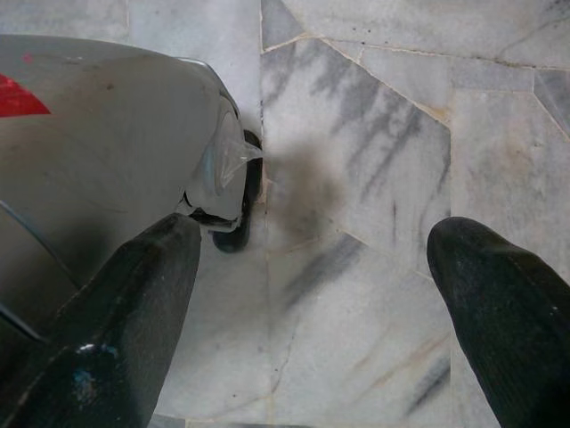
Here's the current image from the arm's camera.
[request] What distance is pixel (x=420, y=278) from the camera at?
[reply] That's 62.4cm.
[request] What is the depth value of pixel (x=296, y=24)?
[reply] The camera is 57.7cm from pixel (x=296, y=24).
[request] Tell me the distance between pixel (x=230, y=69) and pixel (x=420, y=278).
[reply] Roughly 47.6cm.
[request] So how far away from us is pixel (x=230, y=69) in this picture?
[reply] Pixel (x=230, y=69) sits about 58.3cm away.
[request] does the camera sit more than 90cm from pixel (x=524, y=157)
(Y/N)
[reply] N.
